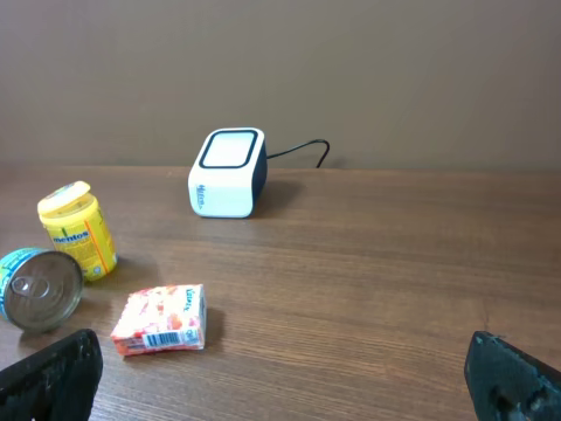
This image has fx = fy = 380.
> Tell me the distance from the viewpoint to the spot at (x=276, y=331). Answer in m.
0.330 m
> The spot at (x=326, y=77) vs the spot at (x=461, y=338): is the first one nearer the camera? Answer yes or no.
No
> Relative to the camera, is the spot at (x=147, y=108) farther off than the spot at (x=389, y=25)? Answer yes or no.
Yes
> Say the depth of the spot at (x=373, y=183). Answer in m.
0.569 m
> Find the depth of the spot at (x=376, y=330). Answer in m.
0.321 m
